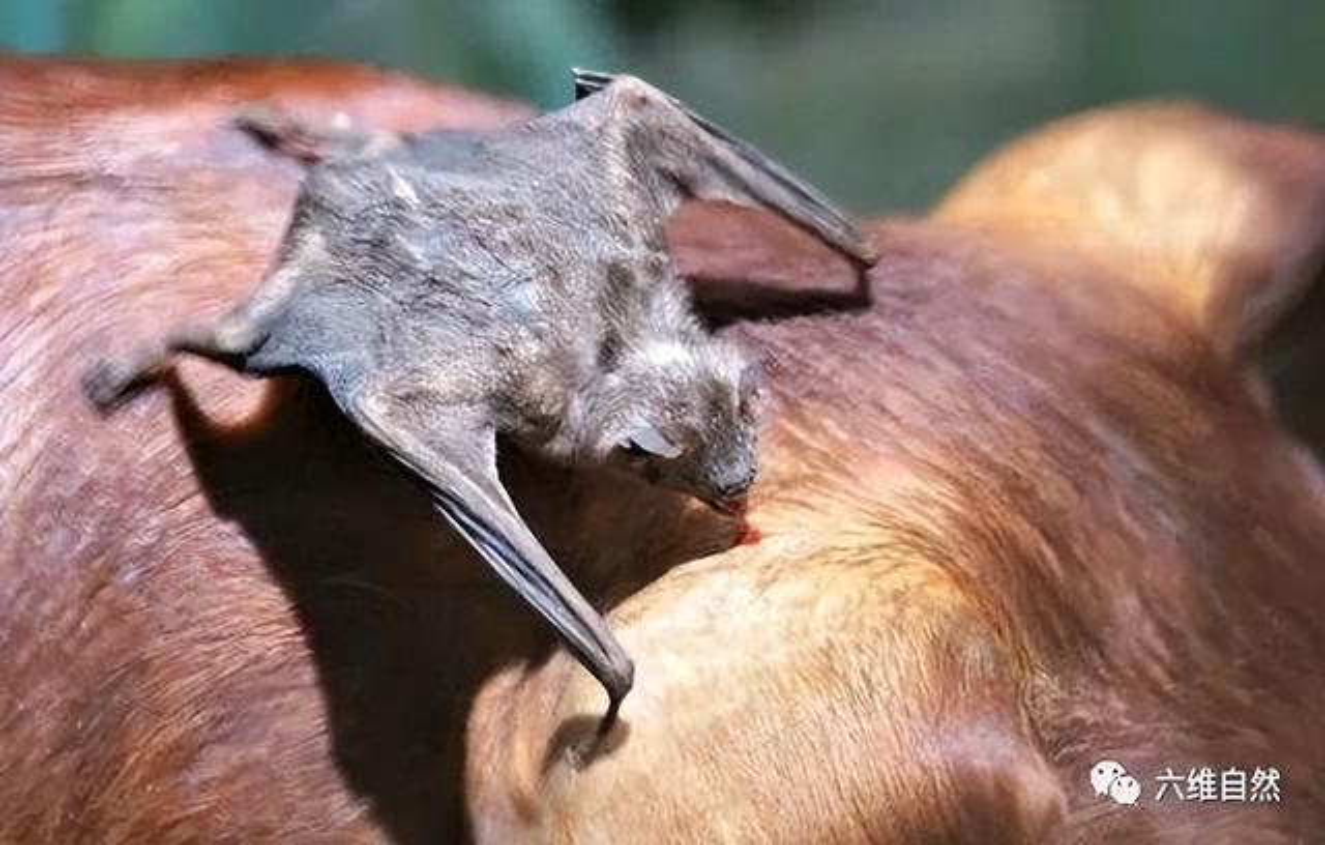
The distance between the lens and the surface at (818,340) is 52 centimetres.
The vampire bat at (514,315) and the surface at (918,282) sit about 10 centimetres from each other.
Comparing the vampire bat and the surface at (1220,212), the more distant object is the surface at (1220,212).
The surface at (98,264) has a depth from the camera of 49 centimetres.
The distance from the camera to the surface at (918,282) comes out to 54 centimetres.
